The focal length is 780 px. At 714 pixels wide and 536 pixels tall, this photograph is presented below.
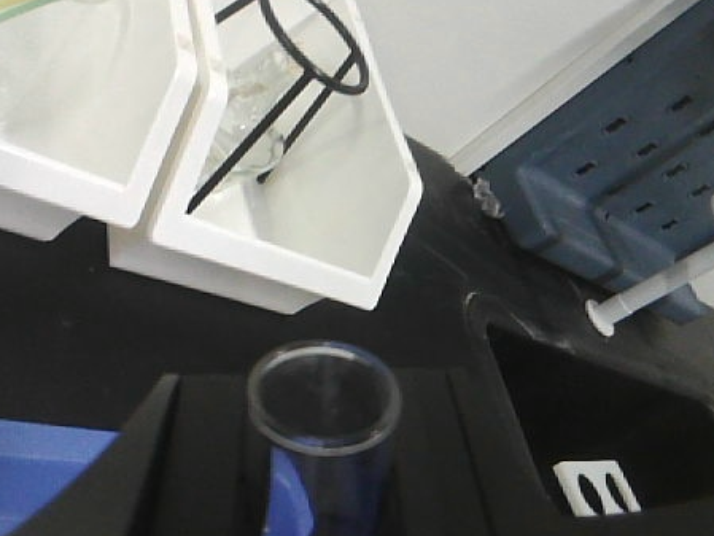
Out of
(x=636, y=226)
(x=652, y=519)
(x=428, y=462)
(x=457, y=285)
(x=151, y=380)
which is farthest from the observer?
(x=636, y=226)

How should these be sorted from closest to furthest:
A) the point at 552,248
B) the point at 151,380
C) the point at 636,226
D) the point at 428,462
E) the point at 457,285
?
the point at 428,462 < the point at 151,380 < the point at 457,285 < the point at 552,248 < the point at 636,226

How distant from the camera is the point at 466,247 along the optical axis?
74.0 centimetres

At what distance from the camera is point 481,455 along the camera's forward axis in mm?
93

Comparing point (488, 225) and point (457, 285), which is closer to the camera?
point (457, 285)

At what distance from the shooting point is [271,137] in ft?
1.548

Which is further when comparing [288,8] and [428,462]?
[288,8]

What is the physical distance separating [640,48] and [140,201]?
558mm

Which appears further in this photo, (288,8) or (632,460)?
(632,460)

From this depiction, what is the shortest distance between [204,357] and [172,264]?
5.2 centimetres

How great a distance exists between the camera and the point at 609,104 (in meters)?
0.775

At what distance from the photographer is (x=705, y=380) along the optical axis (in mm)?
1038

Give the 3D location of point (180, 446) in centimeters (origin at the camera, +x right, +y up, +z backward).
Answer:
(-2.1, -2.1, -9.2)

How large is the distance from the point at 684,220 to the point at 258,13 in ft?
2.166

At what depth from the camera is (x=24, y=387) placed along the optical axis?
328mm

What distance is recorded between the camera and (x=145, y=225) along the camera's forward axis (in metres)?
0.358

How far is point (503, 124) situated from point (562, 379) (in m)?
0.262

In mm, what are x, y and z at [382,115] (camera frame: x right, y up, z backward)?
(15, 92, -474)

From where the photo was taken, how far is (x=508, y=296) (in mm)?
747

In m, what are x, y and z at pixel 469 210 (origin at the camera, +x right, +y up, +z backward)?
(0.111, 0.056, -0.791)

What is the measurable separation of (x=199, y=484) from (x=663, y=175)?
891 mm

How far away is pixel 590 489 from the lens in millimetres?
444
